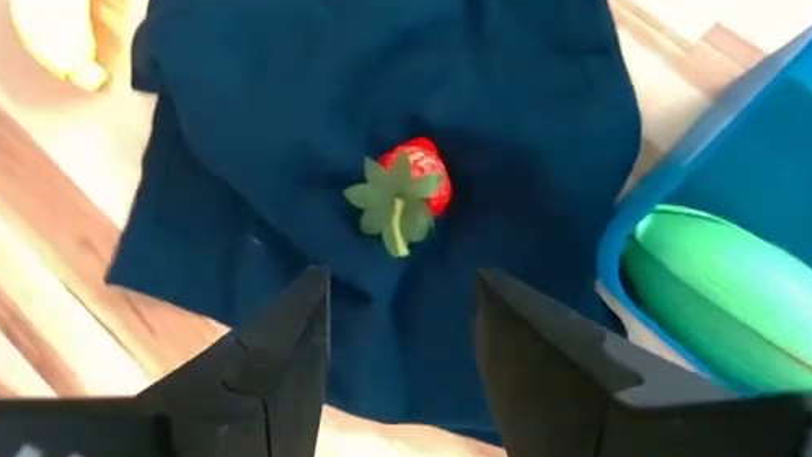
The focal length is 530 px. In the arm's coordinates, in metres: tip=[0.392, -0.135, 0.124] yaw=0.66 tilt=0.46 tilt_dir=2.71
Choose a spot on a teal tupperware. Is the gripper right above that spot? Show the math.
Teal tupperware: pixel (768, 147)
Spot straight below the gripper: (439, 256)
Error right in the picture ≈ 0.130 m
Error up in the picture ≈ 0.046 m
Picture right, in the arm's axes = (cos(yaw), sin(yaw)) = (cos(0.66), sin(0.66)) = (0.790, 0.613)
Picture up, in the arm's axes = (-sin(yaw), cos(yaw)) = (-0.613, 0.790)
Move = error right × picture right + error up × picture up = 0.130 × (0.790, 0.613) + 0.046 × (-0.613, 0.790) = (0.075, 0.116) m
New position = tip + move = (0.392, -0.135) + (0.075, 0.116) = (0.467, -0.019) m
Distance to move = √(0.075² + 0.116²) = 0.138 m
Lined up (within 0.02 m)? 0.138 ≥ 0.02, so no
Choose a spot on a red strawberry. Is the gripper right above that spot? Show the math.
Red strawberry: pixel (405, 195)
Spot straight below the gripper: (439, 256)
Error right in the picture ≈ -0.012 m
Error up in the picture ≈ 0.024 m
Picture right, in the arm's axes = (cos(yaw), sin(yaw)) = (cos(0.66), sin(0.66)) = (0.790, 0.613)
Picture up, in the arm's axes = (-sin(yaw), cos(yaw)) = (-0.613, 0.790)
Move = error right × picture right + error up × picture up = -0.012 × (0.790, 0.613) + 0.024 × (-0.613, 0.790) = (-0.024, 0.012) m
New position = tip + move = (0.392, -0.135) + (-0.024, 0.012) = (0.368, -0.123) m
Distance to move = √((-0.024)² + 0.012²) = 0.027 m
Lined up (within 0.02 m)? 0.027 ≥ 0.02, so no
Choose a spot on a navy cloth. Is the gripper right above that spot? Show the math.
Navy cloth: pixel (379, 147)
Spot straight below the gripper: (439, 256)
Error right in the picture ≈ -0.025 m
Error up in the picture ≈ 0.045 m
Picture right, in the arm's axes = (cos(yaw), sin(yaw)) = (cos(0.66), sin(0.66)) = (0.790, 0.613)
Picture up, in the arm's axes = (-sin(yaw), cos(yaw)) = (-0.613, 0.790)
Move = error right × picture right + error up × picture up = -0.025 × (0.790, 0.613) + 0.045 × (-0.613, 0.790) = (-0.047, 0.020) m
New position = tip + move = (0.392, -0.135) + (-0.047, 0.020) = (0.345, -0.115) m
Distance to move = √((-0.047)² + 0.020²) = 0.051 m
Lined up (within 0.02 m)? 0.051 ≥ 0.02, so no
